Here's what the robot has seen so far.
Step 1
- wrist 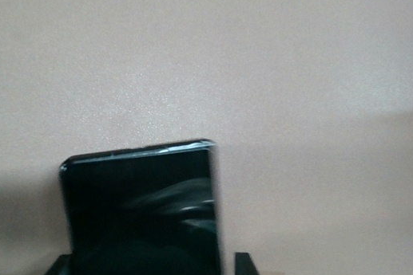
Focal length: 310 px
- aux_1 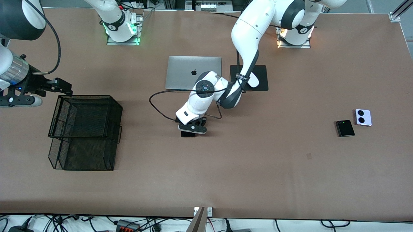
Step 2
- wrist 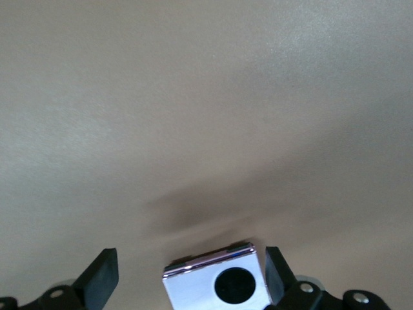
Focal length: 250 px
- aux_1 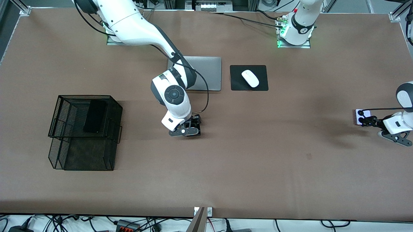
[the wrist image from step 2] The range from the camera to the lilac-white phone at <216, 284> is 7.5 inches.
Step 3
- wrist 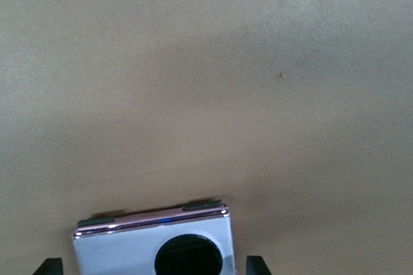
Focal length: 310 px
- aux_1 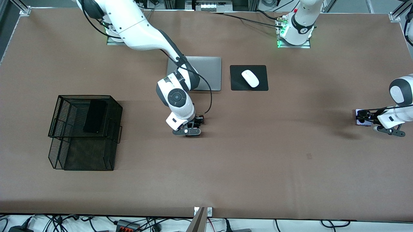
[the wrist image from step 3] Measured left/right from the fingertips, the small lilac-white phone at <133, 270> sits 0.4 inches to the left.
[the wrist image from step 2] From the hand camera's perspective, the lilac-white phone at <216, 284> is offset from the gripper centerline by 1.4 inches down.
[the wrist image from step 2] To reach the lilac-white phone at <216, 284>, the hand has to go right.
